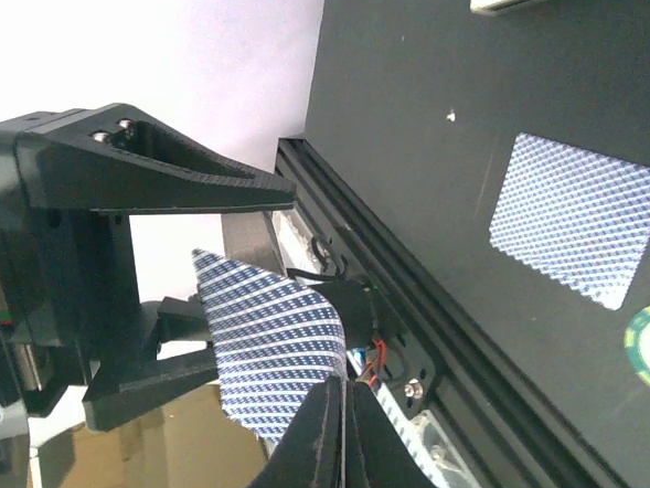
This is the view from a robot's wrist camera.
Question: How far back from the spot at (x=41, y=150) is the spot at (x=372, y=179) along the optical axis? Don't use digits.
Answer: twenty-eight centimetres

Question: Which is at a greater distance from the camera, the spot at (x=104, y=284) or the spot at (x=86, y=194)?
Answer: the spot at (x=104, y=284)

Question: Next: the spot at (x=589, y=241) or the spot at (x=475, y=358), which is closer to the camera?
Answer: the spot at (x=589, y=241)

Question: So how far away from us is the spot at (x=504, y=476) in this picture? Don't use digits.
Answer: twenty-seven centimetres

